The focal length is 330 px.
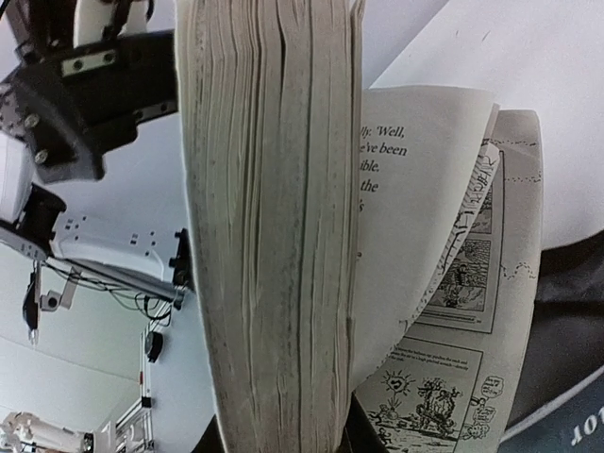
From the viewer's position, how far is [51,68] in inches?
4.54

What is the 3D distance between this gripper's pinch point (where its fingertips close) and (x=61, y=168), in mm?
149

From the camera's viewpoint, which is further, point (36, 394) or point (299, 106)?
point (36, 394)

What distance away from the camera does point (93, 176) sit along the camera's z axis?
0.384 ft

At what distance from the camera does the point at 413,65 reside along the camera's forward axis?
0.485 m

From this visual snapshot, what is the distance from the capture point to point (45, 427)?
62.9 cm

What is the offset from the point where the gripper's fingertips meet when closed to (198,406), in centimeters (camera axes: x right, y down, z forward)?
(-18.2, 28.2, 43.1)

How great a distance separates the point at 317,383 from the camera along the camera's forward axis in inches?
2.39

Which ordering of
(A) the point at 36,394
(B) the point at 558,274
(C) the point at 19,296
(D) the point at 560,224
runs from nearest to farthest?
(B) the point at 558,274 → (D) the point at 560,224 → (C) the point at 19,296 → (A) the point at 36,394

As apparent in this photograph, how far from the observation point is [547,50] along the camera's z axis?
292 millimetres

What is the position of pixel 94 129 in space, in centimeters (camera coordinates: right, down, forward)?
(-12.3, -6.0, 16.8)

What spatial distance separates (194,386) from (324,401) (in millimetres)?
603

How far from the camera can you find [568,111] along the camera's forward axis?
0.255 m

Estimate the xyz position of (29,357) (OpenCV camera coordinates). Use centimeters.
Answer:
(-138.0, 67.6, 120.4)

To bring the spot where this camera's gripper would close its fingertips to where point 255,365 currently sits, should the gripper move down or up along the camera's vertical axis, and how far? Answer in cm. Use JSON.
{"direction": "up", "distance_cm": 2.6}

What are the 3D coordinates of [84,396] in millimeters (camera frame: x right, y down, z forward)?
(-1271, 1024, 1494)

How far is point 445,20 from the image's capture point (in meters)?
0.465

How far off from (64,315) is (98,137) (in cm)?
140.0

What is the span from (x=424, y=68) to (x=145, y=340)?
2.922 ft

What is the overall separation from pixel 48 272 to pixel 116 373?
1143 mm

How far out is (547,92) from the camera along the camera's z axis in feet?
0.923

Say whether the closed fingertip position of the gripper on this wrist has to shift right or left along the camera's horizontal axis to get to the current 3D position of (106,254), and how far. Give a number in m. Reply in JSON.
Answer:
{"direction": "left", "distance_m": 0.268}

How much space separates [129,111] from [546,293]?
32.7cm

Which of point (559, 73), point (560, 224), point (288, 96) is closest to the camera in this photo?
point (288, 96)

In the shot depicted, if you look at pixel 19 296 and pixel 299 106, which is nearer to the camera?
pixel 299 106

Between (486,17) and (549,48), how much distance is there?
5.98 inches

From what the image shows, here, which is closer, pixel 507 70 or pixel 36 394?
pixel 507 70
